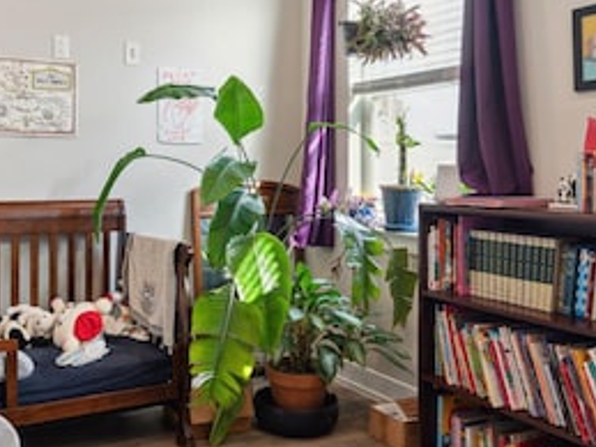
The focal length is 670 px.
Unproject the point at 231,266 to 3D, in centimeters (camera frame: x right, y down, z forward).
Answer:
(-29, 17, 280)

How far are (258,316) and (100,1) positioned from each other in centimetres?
187

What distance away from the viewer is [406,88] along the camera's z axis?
11.2 feet

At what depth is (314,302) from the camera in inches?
126

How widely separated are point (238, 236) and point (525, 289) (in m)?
1.14

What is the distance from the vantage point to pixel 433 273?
282cm

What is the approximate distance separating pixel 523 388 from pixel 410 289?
0.78 m

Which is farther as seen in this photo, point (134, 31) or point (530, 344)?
point (134, 31)

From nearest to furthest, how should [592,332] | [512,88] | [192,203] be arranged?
[592,332]
[512,88]
[192,203]

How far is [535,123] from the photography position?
2.78 meters

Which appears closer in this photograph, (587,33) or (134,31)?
(587,33)

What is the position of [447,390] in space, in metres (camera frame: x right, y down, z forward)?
(0.56, 0.64, 2.81)

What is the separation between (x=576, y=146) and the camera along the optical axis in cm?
263

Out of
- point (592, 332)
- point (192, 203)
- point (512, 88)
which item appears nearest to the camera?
point (592, 332)

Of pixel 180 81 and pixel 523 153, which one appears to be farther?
pixel 180 81

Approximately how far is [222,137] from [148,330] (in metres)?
1.26

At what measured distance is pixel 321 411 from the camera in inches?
125

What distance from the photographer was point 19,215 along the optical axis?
3.11 m

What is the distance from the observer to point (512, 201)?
2.53m

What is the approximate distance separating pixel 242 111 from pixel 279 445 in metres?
1.48

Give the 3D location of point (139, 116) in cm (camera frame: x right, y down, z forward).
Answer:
(-88, -59, 355)

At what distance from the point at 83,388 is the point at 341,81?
2.15 m

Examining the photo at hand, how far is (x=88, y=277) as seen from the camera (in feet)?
10.9
